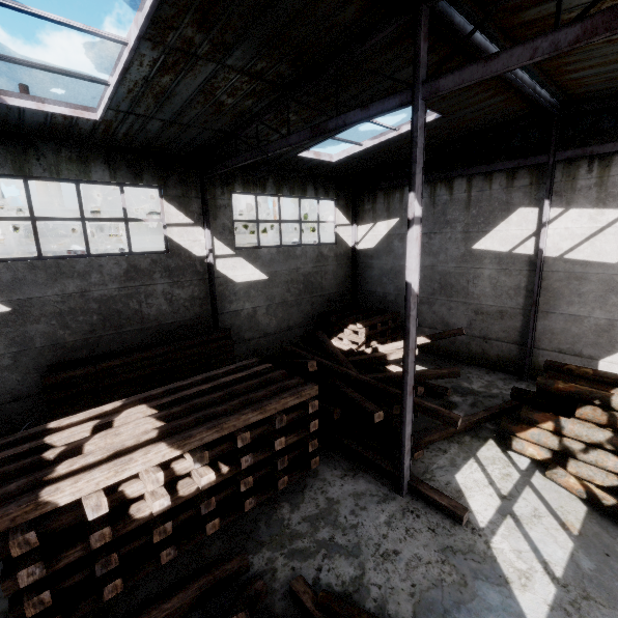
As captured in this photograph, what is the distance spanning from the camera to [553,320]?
11144 mm

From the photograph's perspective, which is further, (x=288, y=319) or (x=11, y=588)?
(x=288, y=319)

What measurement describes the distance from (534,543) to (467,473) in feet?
5.74

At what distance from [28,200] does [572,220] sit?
15.3m

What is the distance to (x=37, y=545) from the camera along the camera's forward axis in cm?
423

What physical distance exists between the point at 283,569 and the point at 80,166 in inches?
414

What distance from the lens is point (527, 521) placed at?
241 inches

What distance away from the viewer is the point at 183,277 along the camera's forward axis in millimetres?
11155

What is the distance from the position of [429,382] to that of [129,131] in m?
12.0

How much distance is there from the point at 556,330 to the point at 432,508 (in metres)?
8.06

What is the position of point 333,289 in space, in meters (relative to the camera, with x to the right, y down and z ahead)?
(1.16, -0.94, 16.24)

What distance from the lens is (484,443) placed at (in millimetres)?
8400

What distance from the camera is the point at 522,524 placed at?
606 cm

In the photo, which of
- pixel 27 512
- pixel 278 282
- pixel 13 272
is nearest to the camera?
pixel 27 512

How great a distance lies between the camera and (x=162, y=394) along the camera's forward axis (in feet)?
23.1

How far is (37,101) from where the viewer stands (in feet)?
22.8

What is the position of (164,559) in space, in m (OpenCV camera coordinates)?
(-2.28, 3.93, 5.14)

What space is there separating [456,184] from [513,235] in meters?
2.87

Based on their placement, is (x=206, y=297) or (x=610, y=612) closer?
(x=610, y=612)

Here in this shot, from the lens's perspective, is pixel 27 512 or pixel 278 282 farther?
pixel 278 282

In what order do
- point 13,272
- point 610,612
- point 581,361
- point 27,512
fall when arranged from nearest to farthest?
point 27,512 < point 610,612 < point 13,272 < point 581,361

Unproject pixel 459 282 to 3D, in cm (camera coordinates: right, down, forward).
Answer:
(591, -104, 1319)

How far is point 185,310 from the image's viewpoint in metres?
11.4
